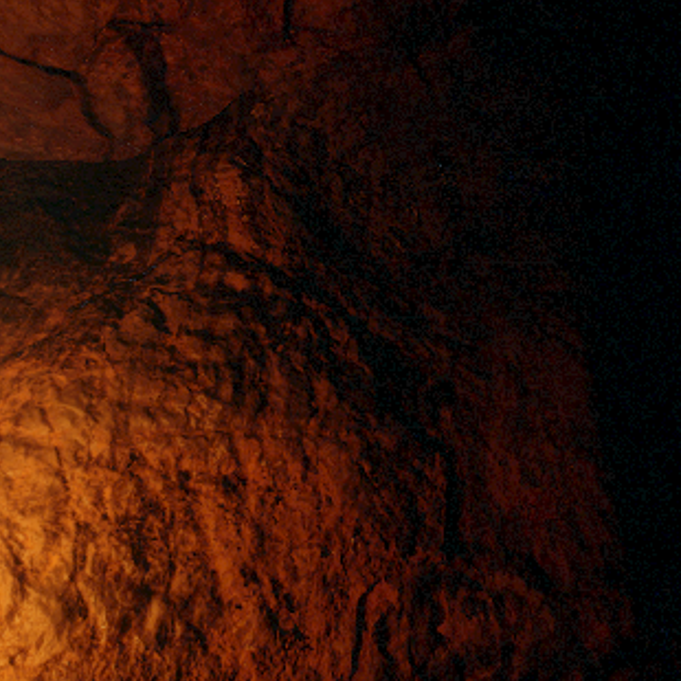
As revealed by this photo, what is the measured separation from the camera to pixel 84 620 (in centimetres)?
351

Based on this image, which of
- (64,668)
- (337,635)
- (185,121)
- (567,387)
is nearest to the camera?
(64,668)

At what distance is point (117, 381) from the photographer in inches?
161

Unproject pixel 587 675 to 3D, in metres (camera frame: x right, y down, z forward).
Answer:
(1.18, 1.54, 3.65)

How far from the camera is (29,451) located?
385 cm

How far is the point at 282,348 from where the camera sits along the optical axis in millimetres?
4183

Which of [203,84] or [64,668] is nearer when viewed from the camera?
[64,668]

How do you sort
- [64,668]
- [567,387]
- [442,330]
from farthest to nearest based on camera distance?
1. [442,330]
2. [567,387]
3. [64,668]

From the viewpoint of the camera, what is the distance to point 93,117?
4733mm

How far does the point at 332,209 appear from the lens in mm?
4687

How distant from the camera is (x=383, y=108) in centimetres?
439

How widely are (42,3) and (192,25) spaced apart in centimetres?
88

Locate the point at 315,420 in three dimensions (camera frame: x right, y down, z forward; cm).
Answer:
(-13, 41, 408)

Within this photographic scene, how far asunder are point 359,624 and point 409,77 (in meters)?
3.02

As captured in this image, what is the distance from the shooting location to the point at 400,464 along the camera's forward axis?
13.2 ft

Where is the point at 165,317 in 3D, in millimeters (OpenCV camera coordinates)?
(-1041, -170, 4324)

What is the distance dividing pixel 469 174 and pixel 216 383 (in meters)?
2.05

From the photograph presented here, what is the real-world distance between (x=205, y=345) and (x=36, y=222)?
5.93 ft

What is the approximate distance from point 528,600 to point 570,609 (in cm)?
21

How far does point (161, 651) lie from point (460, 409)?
1.90 meters

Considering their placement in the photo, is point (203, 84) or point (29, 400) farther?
point (203, 84)

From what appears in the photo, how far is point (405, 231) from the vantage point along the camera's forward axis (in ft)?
15.5
